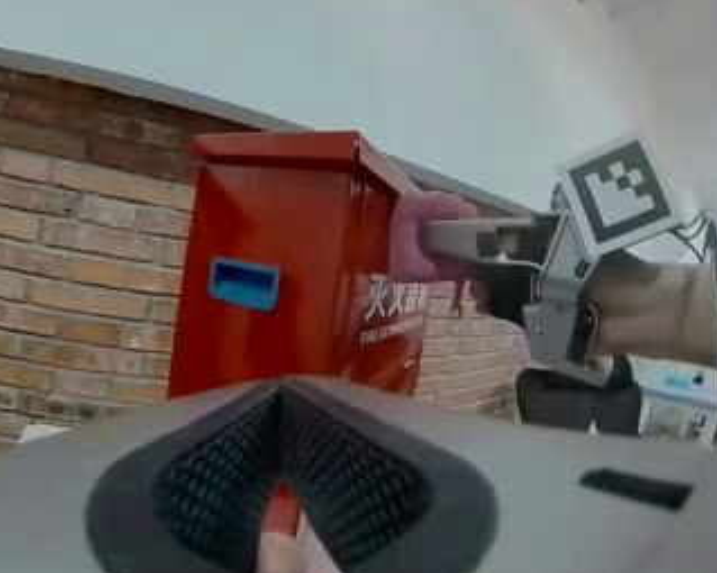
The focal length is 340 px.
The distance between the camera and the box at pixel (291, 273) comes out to 26.9 centimeters.
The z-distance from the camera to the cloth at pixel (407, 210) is 30.4 centimeters.
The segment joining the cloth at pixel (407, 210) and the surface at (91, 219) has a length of 58.3 centimeters.
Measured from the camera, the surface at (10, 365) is 45.3 centimeters away.
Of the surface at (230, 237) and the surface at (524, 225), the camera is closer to the surface at (524, 225).
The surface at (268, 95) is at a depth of 53.7 centimeters.
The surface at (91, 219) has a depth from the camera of 50.6 centimeters.
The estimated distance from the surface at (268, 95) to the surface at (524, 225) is 50.9 centimeters.
